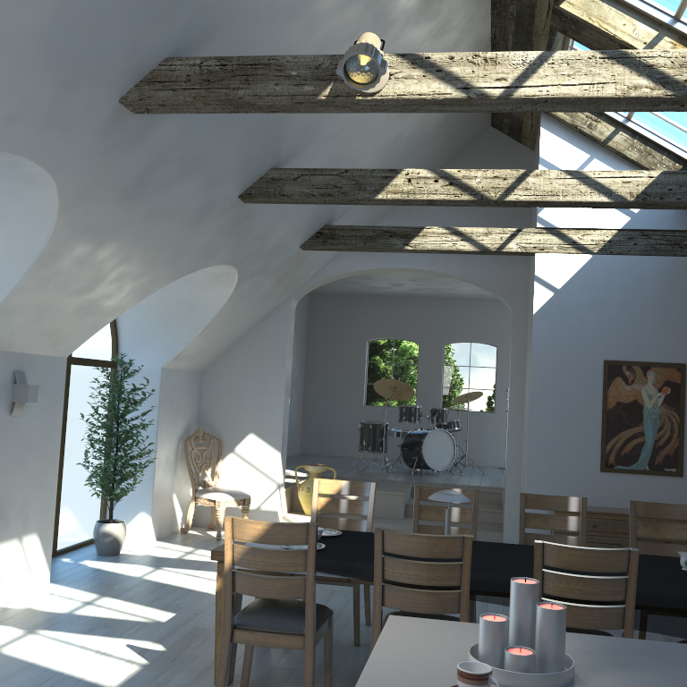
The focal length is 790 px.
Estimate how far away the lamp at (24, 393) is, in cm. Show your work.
Edge pixels: (20, 370), (17, 416)
Physical size ≈ 33.3 cm
Size in the image = √((20 - 17)² + (416 - 370)²) = 46 px
Distance from the camera = focal length · physical size / size in the image = 790 · 33.3 / 46 = 571.9 cm
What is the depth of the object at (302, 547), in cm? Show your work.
Edge pixels: (280, 546), (325, 546)
Physical size ≈ 25.8 cm
Size in the image = 325 - 280 = 45 px
Distance from the camera = focal length · physical size / size in the image = 790 · 25.8 / 45 = 452.9 cm
